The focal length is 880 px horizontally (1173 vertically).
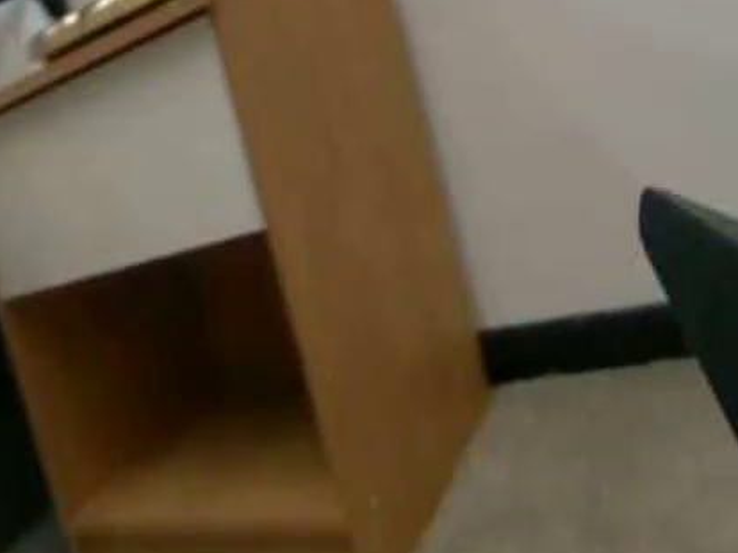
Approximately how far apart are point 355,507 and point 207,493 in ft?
0.668

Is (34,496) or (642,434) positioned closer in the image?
(642,434)

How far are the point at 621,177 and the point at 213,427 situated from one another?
1.630ft

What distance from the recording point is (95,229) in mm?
819

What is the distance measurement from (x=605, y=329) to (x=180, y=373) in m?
0.514

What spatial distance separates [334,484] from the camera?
855mm

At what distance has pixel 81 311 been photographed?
1009 millimetres

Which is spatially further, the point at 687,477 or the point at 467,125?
the point at 467,125

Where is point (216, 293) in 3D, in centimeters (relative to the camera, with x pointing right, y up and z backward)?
(-20.4, -1.7, -116.3)

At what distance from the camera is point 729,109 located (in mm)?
879

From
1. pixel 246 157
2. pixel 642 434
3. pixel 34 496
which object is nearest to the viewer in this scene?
pixel 246 157

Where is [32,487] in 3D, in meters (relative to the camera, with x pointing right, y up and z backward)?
(-0.467, -0.222, -1.198)

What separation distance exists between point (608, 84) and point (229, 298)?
0.512 meters

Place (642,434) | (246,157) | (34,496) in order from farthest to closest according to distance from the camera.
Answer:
(34,496)
(642,434)
(246,157)

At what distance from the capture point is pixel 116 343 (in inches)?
41.47

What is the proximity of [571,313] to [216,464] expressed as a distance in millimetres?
403

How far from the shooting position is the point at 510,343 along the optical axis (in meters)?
1.039

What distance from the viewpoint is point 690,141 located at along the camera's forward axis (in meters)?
0.903

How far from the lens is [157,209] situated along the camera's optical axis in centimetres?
77.9

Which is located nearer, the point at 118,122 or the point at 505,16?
the point at 118,122

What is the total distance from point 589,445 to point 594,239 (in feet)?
0.544

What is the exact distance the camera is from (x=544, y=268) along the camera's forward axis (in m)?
1.005

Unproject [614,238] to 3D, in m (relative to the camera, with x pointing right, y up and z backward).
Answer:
(0.247, 0.033, -0.963)
